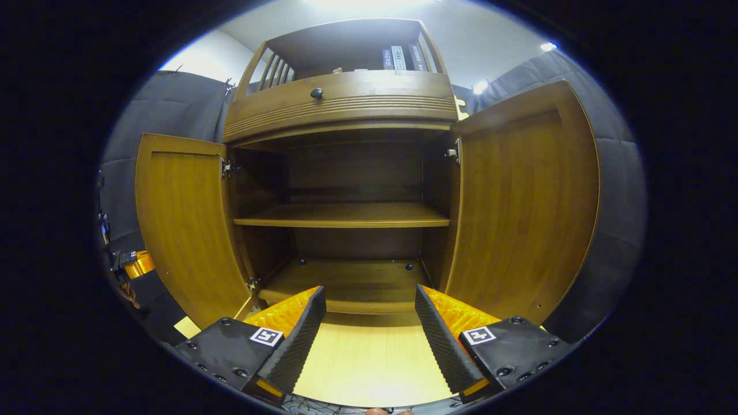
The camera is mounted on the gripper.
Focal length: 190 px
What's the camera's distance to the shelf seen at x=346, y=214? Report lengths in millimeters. 447 millimeters or so.
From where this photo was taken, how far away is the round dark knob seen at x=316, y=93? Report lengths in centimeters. 28.5 centimeters from the camera.
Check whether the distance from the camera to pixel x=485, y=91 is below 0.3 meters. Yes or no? No.
